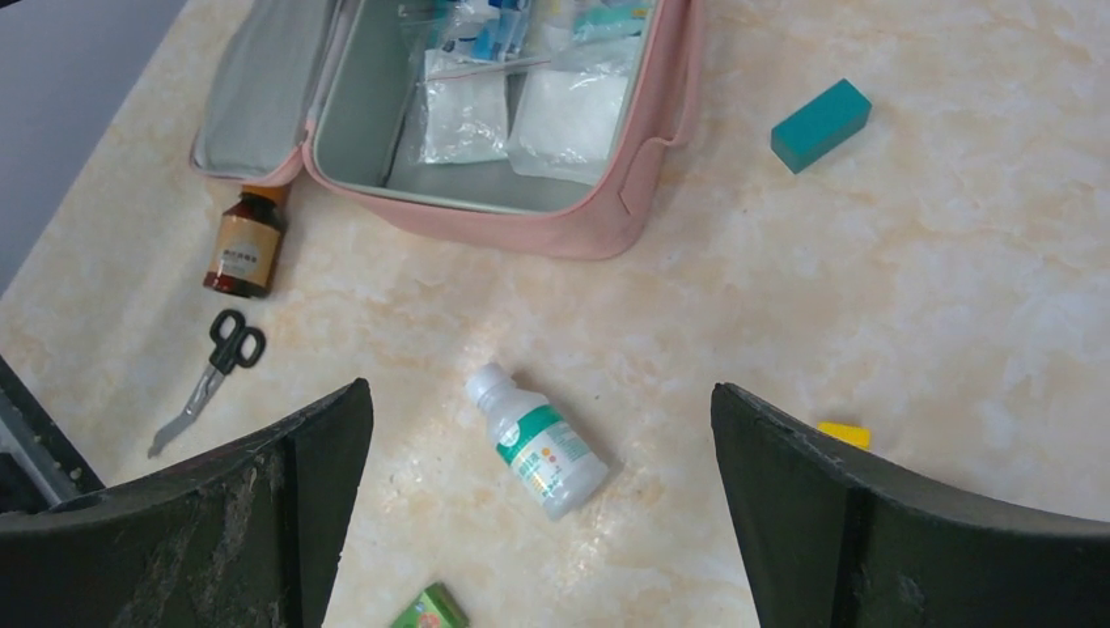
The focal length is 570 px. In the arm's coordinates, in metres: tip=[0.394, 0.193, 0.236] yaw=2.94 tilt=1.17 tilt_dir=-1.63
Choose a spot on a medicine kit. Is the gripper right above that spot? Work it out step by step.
Medicine kit: pixel (325, 107)
Spot straight below the gripper: (655, 444)
Offset right in the picture ≈ -0.205 m
Offset up in the picture ≈ 0.224 m
Picture right, in the arm's axes = (cos(yaw), sin(yaw)) = (cos(2.94), sin(2.94)) = (-0.980, 0.200)
Picture up, in the arm's axes = (-sin(yaw), cos(yaw)) = (-0.200, -0.980)
Move = offset right × picture right + offset up × picture up = -0.205 × (-0.980, 0.200) + 0.224 × (-0.200, -0.980) = (0.156, -0.261) m
Goal = tip + move = (0.394, 0.193) + (0.156, -0.261) = (0.550, -0.068) m
Distance to move = √(0.156² + (-0.261)²) = 0.304 m
Lined up (within 0.02 m)? 0.304 ≥ 0.02, so no
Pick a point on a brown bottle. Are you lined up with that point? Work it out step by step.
Brown bottle: pixel (251, 223)
Spot straight below the gripper: (655, 444)
Offset right in the picture ≈ -0.308 m
Offset up in the picture ≈ 0.175 m
Picture right, in the arm's axes = (cos(yaw), sin(yaw)) = (cos(2.94), sin(2.94)) = (-0.980, 0.200)
Picture up, in the arm's axes = (-sin(yaw), cos(yaw)) = (-0.200, -0.980)
Move = offset right × picture right + offset up × picture up = -0.308 × (-0.980, 0.200) + 0.175 × (-0.200, -0.980) = (0.267, -0.233) m
Goal = tip + move = (0.394, 0.193) + (0.267, -0.233) = (0.661, -0.040) m
Distance to move = √(0.267² + (-0.233)²) = 0.354 m
Lined up (within 0.02 m)? 0.354 ≥ 0.02, so no
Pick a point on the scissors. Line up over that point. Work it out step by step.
Scissors: pixel (229, 356)
Spot straight below the gripper: (655, 444)
Offset right in the picture ≈ -0.354 m
Offset up in the picture ≈ 0.077 m
Picture right, in the arm's axes = (cos(yaw), sin(yaw)) = (cos(2.94), sin(2.94)) = (-0.980, 0.200)
Picture up, in the arm's axes = (-sin(yaw), cos(yaw)) = (-0.200, -0.980)
Move = offset right × picture right + offset up × picture up = -0.354 × (-0.980, 0.200) + 0.077 × (-0.200, -0.980) = (0.332, -0.146) m
Goal = tip + move = (0.394, 0.193) + (0.332, -0.146) = (0.726, 0.047) m
Distance to move = √(0.332² + (-0.146)²) = 0.363 m
Lined up before moving (within 0.02 m)? 0.363 ≥ 0.02, so no
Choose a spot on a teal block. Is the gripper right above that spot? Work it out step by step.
Teal block: pixel (830, 118)
Spot straight below the gripper: (655, 444)
Offset right in the picture ≈ 0.116 m
Offset up in the picture ≈ 0.182 m
Picture right, in the arm's axes = (cos(yaw), sin(yaw)) = (cos(2.94), sin(2.94)) = (-0.980, 0.200)
Picture up, in the arm's axes = (-sin(yaw), cos(yaw)) = (-0.200, -0.980)
Move = offset right × picture right + offset up × picture up = 0.116 × (-0.980, 0.200) + 0.182 × (-0.200, -0.980) = (-0.150, -0.155) m
Goal = tip + move = (0.394, 0.193) + (-0.150, -0.155) = (0.244, 0.038) m
Distance to move = √((-0.150)² + (-0.155)²) = 0.216 m
Lined up (within 0.02 m)? 0.216 ≥ 0.02, so no
